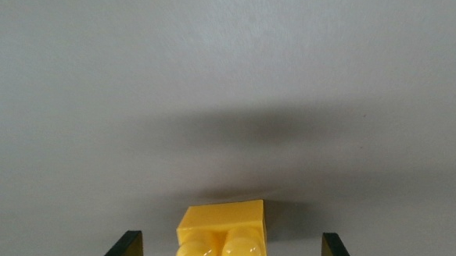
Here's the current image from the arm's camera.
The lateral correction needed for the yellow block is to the left.
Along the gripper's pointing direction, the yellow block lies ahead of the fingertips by 6 cm.
